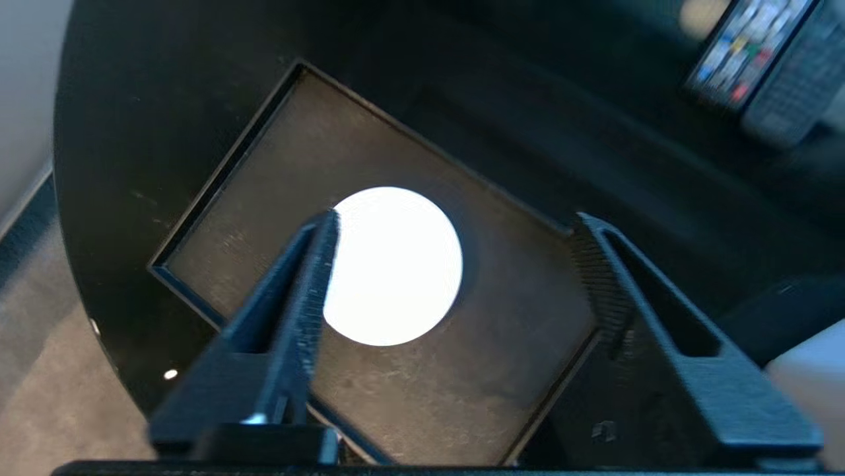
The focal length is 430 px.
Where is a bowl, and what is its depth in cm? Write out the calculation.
Position in the image: (393, 264)
Endpoints: (387, 346), (402, 188)
Span in the image = √((402 - 387)² + (346 - 188)²) = 159 px
Actual span ≈ 12.8 cm
Distance = focal length · actual span / span in the image = 430 · 12.8 / 159 = 34.6 cm
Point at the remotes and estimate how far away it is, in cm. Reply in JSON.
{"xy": [766, 59], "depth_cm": 34.4}
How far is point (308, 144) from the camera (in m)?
0.410
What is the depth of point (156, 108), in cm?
45.1
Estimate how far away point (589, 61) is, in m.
0.385
